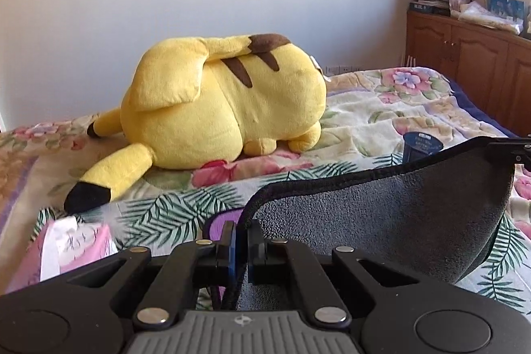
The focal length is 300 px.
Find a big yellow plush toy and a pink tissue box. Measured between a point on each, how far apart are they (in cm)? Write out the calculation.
Big yellow plush toy: at (225, 108), depth: about 49.7 cm
Pink tissue box: at (72, 250), depth: about 25.1 cm
Gap in the image plane: about 22.1 cm
Depth gap = 49.7 - 25.1 = 24.6 cm
Total distance = sqrt(gap in the image plane^2 + depth gap^2) = sqrt(22.1^2 + 24.6^2) = 33.1 cm
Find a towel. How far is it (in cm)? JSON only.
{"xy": [395, 213], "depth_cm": 18.2}
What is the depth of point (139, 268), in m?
0.081
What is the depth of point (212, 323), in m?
0.058
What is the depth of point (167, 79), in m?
0.435
